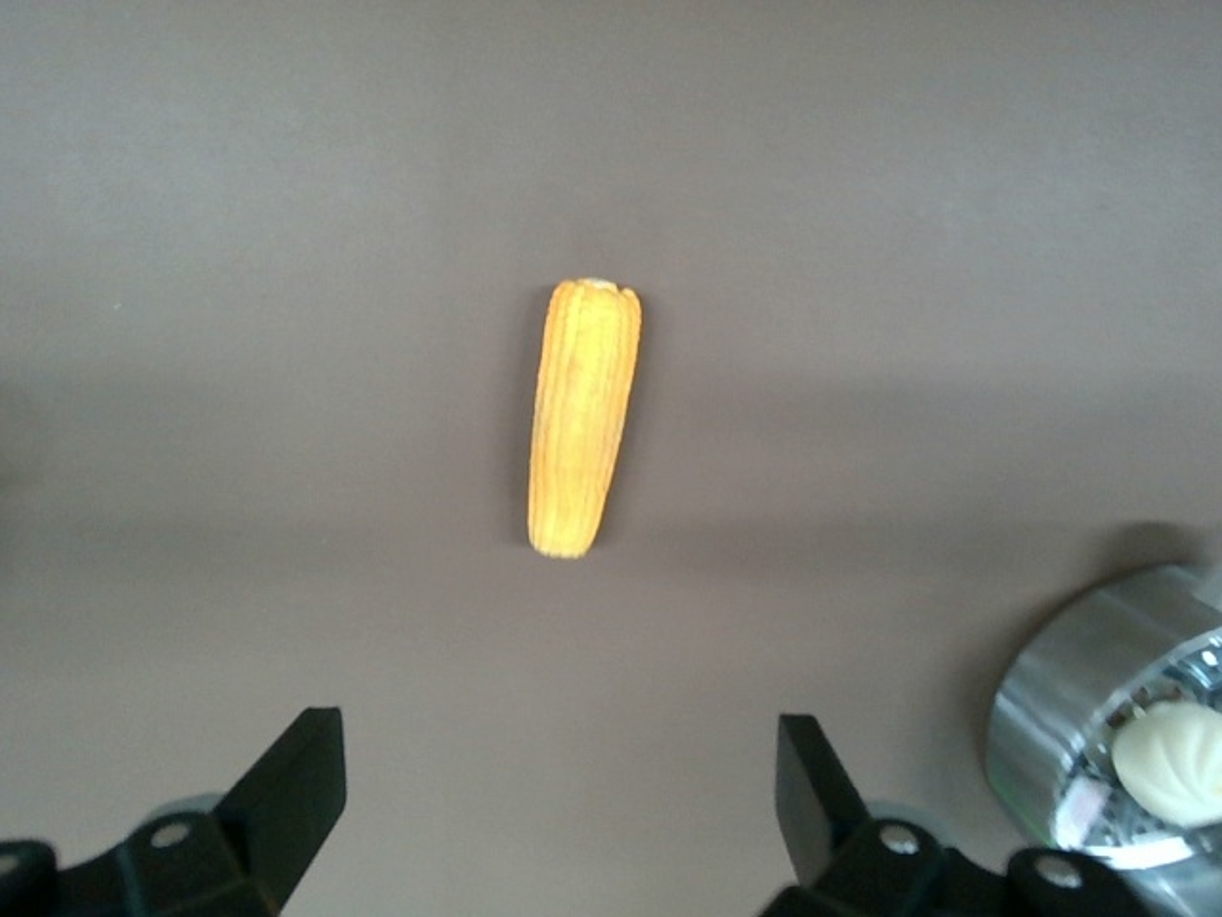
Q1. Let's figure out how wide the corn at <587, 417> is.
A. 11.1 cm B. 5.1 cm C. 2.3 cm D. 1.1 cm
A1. B

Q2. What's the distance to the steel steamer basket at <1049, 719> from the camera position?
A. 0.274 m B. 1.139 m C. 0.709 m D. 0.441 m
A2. D

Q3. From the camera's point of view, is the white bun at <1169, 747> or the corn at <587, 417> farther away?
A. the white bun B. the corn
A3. A

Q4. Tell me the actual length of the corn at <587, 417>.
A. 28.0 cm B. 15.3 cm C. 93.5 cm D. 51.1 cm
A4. B

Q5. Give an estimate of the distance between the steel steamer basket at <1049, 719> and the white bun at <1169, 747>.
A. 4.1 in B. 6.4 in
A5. A

